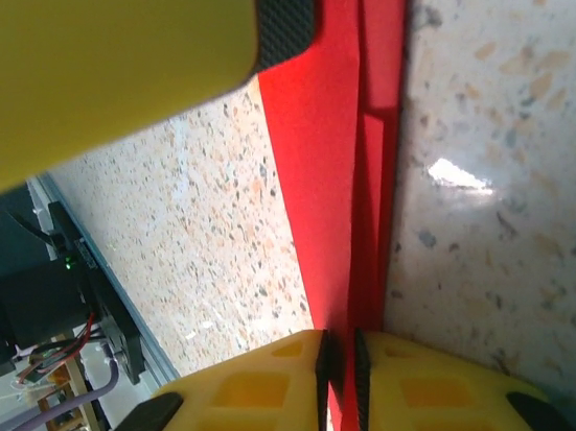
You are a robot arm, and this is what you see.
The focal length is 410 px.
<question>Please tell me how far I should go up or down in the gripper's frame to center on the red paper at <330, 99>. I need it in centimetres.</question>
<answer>5.5 cm up</answer>
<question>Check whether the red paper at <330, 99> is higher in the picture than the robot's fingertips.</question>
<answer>yes</answer>
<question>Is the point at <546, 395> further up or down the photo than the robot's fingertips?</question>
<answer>down</answer>
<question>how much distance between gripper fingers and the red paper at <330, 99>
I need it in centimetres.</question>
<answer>approx. 5.6 cm</answer>
